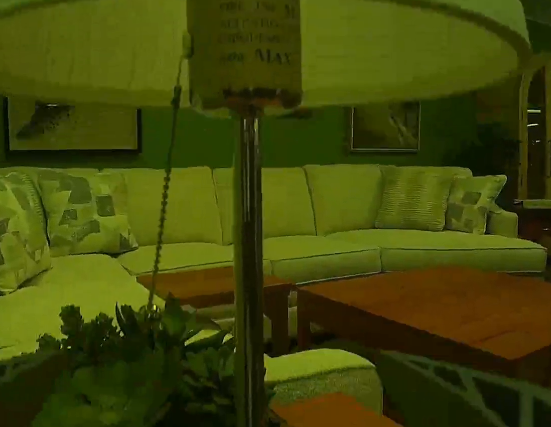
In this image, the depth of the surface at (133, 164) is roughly 2.85 m.
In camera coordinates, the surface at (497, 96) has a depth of 4.31 m.
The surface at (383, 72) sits 0.25 m from the camera.
